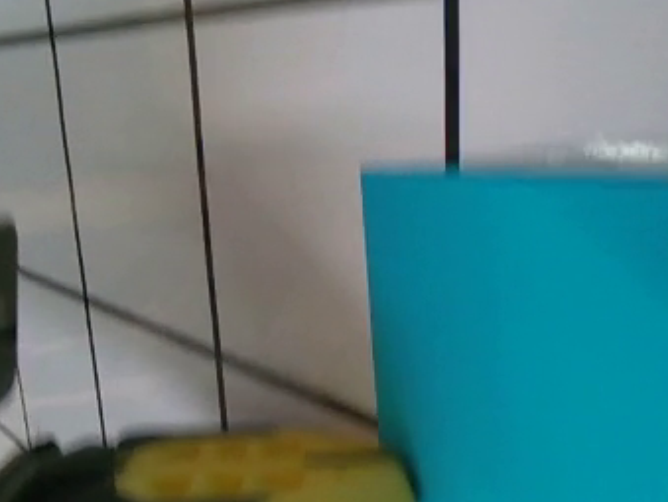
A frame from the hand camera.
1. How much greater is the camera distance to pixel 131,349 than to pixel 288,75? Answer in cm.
About 10.3 cm.
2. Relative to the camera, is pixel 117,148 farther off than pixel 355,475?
Yes.
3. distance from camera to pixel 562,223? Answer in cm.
About 13.7 cm.
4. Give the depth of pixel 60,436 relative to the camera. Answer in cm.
About 38.2 cm.
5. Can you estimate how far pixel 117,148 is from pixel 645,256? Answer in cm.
About 20.0 cm.
